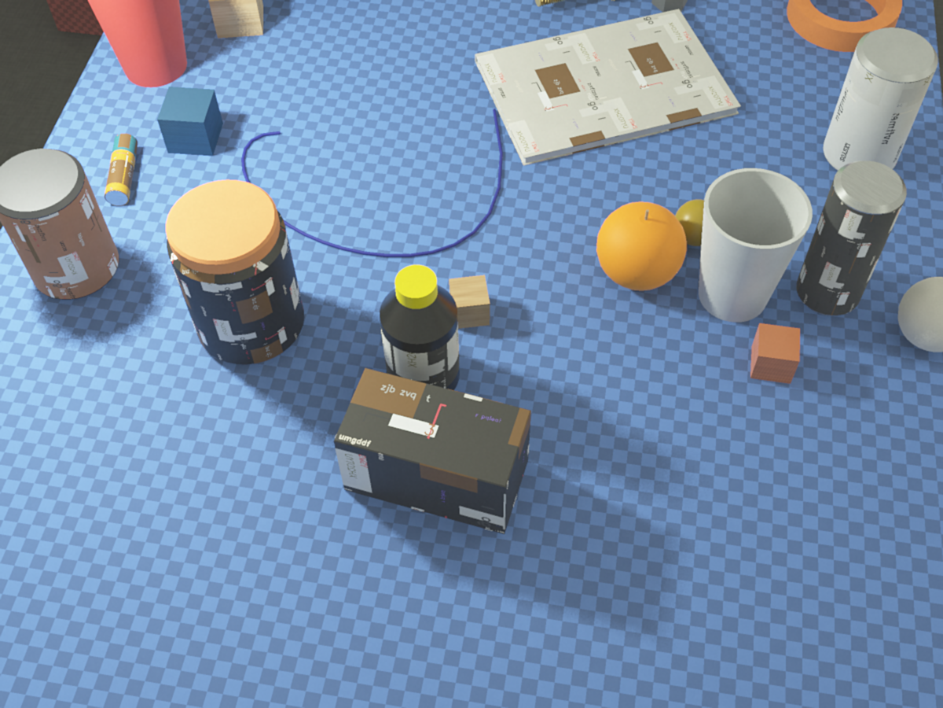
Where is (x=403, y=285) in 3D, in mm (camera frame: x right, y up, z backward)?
(-48, 48, -814)

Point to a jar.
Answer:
(235,271)

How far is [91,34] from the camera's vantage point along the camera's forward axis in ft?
8.289

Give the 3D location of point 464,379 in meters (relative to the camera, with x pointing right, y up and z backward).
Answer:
(-0.006, -0.020, -0.913)

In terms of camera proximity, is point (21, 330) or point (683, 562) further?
point (21, 330)

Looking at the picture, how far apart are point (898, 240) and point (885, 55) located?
157 mm

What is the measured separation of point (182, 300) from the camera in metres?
0.961

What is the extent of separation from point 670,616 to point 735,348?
0.782ft

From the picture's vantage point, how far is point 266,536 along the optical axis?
2.747ft

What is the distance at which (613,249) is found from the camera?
3.019 feet

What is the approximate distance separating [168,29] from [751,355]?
0.605m

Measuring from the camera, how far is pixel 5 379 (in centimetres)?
91.8

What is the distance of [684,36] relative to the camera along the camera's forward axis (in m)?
1.125

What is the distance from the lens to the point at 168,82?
1.109 meters

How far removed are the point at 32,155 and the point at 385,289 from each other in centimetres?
29.9

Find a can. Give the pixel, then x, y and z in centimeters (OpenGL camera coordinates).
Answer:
(56, 223), at (-32.1, 10.1, -88.6)

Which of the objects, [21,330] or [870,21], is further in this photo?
[870,21]

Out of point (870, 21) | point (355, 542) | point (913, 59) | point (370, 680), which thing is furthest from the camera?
point (870, 21)

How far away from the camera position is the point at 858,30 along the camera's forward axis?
1106mm
